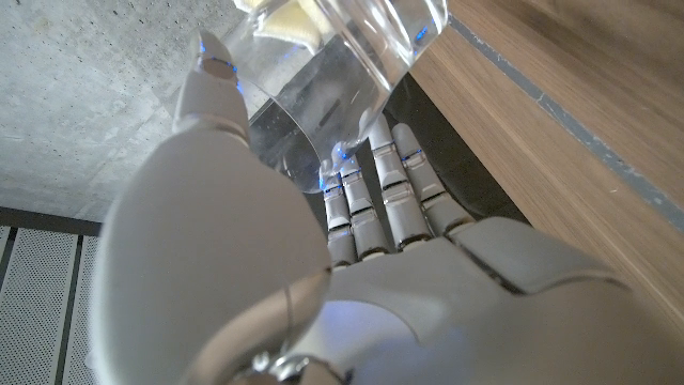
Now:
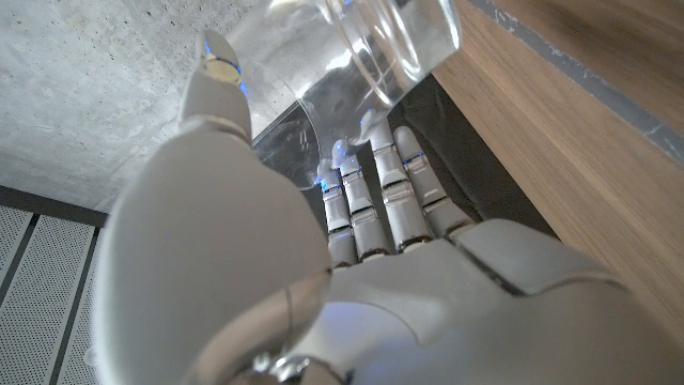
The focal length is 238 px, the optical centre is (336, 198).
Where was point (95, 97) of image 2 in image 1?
[66, 102]
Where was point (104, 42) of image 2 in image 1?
[70, 44]
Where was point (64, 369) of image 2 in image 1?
[67, 375]
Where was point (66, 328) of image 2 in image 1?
[63, 336]
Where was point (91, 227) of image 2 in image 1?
[74, 235]
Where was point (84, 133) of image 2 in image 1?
[57, 139]
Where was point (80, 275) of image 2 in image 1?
[69, 284]
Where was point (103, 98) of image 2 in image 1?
[74, 103]
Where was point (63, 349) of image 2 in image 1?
[63, 356]
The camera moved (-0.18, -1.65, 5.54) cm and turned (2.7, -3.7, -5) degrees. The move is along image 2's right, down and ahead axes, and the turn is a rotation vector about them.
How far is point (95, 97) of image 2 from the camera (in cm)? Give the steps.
Same point in image 1: (66, 102)
Lens distortion: small, but non-square pixels can throw off triangulation
Estimated depth ~ 81.2 cm
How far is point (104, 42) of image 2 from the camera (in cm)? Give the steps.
Same point in image 1: (70, 44)
Lens distortion: small, but non-square pixels can throw off triangulation
Estimated depth ~ 70.6 cm
